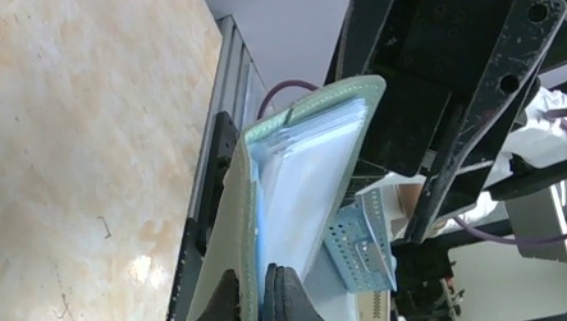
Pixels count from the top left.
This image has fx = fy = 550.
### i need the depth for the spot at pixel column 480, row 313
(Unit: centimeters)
The depth is 455.9 centimeters.

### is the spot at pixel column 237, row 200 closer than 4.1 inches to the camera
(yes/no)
No

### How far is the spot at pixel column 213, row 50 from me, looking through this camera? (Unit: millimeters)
Roughly 663 millimeters.

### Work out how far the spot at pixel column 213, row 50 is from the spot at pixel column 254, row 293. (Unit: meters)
About 0.575 meters, straight-line.

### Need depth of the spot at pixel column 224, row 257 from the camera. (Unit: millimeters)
About 142 millimeters.

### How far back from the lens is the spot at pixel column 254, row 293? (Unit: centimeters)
That's 11.5 centimeters.

